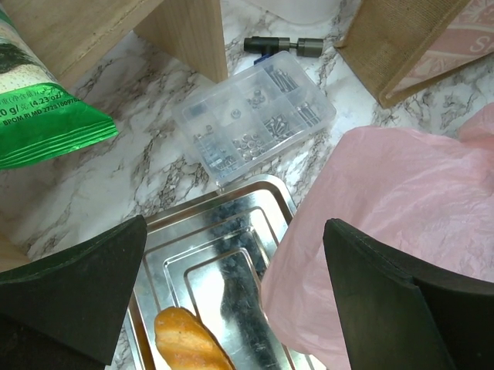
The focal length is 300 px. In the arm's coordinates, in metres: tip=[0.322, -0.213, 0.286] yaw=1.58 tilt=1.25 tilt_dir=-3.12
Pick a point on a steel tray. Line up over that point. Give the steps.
Steel tray: pixel (211, 246)
Spot straight below the gripper: (248, 277)
Gap right in the image ≈ -0.051 m
Gap up in the image ≈ 0.040 m
Image right, in the arm's axes = (cos(yaw), sin(yaw)) = (cos(1.58), sin(1.58)) = (-0.009, 1.000)
Image up, in the arm's axes = (-sin(yaw), cos(yaw)) = (-1.000, -0.009)
Move = gap right × image right + gap up × image up = -0.051 × (-0.009, 1.000) + 0.040 × (-1.000, -0.009) = (-0.040, -0.051) m
Target = tip + move = (0.322, -0.213) + (-0.040, -0.051) = (0.282, -0.264) m
Length of the move = √((-0.040)² + (-0.051)²) = 0.065 m
Lined up to begin with (within 0.02 m)? 0.065 ≥ 0.02, so no
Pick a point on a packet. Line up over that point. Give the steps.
Packet: pixel (47, 123)
Spot straight below the gripper: (248, 277)
Gap right in the image ≈ -0.108 m
Gap up in the image ≈ 0.059 m
Image right, in the arm's axes = (cos(yaw), sin(yaw)) = (cos(1.58), sin(1.58)) = (-0.009, 1.000)
Image up, in the arm's axes = (-sin(yaw), cos(yaw)) = (-1.000, -0.009)
Move = gap right × image right + gap up × image up = -0.108 × (-0.009, 1.000) + 0.059 × (-1.000, -0.009) = (-0.058, -0.109) m
Target = tip + move = (0.322, -0.213) + (-0.058, -0.109) = (0.264, -0.322) m
Length of the move = √((-0.058)² + (-0.109)²) = 0.123 m
Lined up to begin with (within 0.02 m)? 0.123 ≥ 0.02, so no
